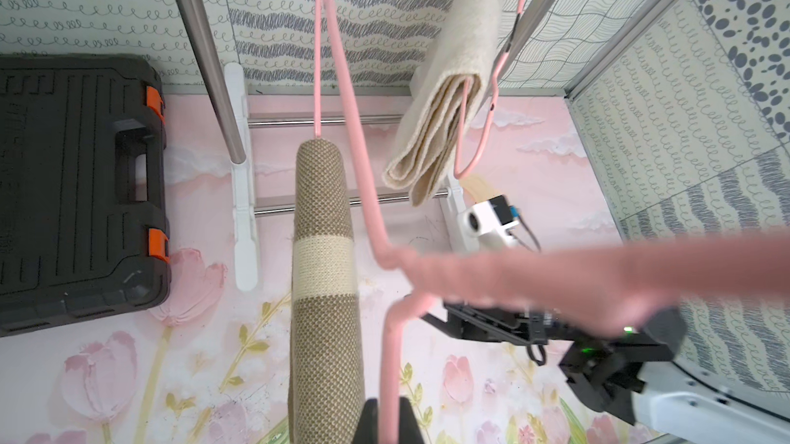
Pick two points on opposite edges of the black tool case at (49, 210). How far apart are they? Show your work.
Actual size ≈ 37.0 cm
Edges: (49, 55), (49, 327)
Apparent size = 327 - 55 = 272 px
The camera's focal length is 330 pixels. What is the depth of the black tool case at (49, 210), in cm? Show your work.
Depth = focal length · actual size / apparent size = 330 · 37.0 / 272 = 44.9 cm
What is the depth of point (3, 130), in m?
0.431
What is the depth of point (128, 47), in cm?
50.5
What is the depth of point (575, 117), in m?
0.820
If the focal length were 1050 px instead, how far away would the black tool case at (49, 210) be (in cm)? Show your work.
Depth = focal length · actual size / apparent size = 1050 · 37.0 / 272 = 142.8 cm
